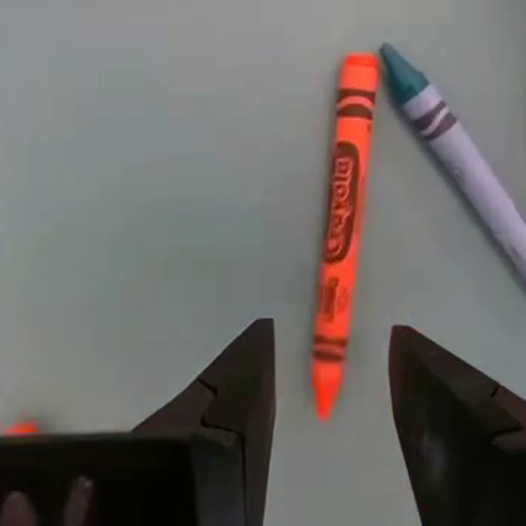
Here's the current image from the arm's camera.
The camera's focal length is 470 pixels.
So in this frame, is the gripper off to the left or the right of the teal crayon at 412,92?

left

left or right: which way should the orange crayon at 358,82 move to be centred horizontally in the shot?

left

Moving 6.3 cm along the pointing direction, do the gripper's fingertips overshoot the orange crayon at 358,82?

yes

